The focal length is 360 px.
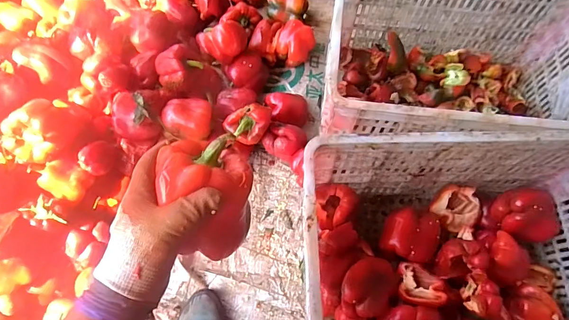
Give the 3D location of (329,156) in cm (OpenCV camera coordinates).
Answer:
(7.4, -0.6, 60.6)

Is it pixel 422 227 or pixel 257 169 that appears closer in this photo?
pixel 422 227

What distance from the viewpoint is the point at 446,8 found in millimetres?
803

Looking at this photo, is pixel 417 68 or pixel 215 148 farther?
pixel 417 68

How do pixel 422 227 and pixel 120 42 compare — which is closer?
pixel 422 227

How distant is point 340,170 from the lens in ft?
2.183

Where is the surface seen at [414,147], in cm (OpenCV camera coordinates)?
(20.6, -2.0, 57.8)

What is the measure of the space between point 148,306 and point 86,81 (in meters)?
0.598

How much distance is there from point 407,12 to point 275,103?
1.171 ft

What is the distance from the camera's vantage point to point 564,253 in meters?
0.699

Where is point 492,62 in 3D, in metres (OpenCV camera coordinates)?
(0.515, -0.242, 0.915)

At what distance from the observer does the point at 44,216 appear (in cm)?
63.6

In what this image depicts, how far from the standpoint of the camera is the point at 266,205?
32.14 inches

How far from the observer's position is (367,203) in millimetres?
804

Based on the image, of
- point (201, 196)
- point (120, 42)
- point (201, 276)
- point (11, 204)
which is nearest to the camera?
point (201, 196)

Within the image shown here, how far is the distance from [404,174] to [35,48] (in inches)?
30.83

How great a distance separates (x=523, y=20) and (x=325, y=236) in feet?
2.111

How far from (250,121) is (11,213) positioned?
1.482 ft

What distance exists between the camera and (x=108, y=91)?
76.2 cm

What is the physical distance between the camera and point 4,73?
26.96 inches

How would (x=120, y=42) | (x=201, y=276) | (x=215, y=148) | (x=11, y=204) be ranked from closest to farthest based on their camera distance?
(x=215, y=148) → (x=11, y=204) → (x=201, y=276) → (x=120, y=42)

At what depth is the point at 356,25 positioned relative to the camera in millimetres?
876

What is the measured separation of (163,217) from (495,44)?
0.896 m
